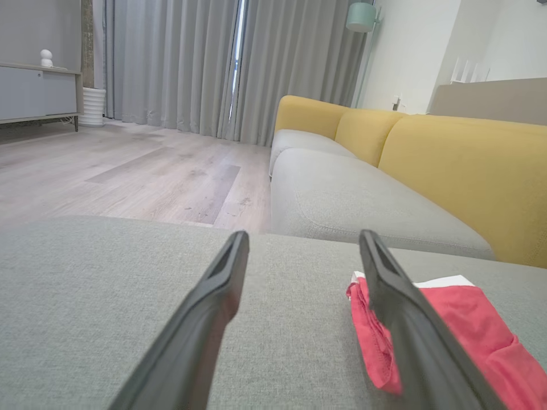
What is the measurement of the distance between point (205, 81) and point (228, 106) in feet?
1.225

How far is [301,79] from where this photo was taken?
135.59 inches

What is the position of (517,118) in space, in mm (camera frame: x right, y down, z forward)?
(1012, -366, 1052)

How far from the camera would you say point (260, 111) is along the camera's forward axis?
3.559 m

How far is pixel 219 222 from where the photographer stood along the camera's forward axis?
131.8 centimetres

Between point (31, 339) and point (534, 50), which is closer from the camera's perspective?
point (31, 339)

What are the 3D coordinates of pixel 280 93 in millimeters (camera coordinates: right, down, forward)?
(93, -1375, 3485)

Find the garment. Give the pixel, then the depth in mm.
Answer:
(461, 319), 232 mm

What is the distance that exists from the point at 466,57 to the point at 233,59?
2545 mm

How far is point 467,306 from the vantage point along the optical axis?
24.6cm

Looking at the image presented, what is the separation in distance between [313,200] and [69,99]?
101.55 inches

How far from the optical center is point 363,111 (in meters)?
2.162

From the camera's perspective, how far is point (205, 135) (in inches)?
140.99

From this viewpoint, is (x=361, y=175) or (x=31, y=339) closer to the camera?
(x=31, y=339)

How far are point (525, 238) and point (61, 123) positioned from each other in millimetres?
3530

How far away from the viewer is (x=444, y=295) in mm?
257

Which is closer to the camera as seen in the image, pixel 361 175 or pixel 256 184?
pixel 361 175

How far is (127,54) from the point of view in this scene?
3354 millimetres
